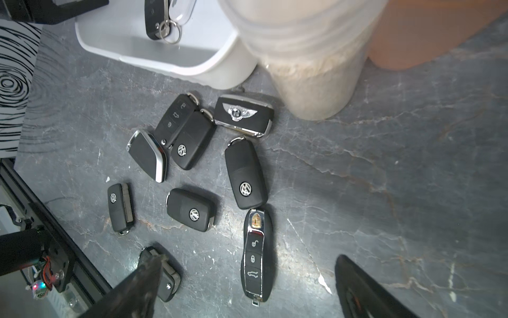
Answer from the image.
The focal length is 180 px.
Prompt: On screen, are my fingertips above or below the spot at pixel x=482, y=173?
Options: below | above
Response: below

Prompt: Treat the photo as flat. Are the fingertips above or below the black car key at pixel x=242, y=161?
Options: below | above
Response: below

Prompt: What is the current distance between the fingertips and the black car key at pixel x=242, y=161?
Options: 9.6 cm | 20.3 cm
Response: 9.6 cm

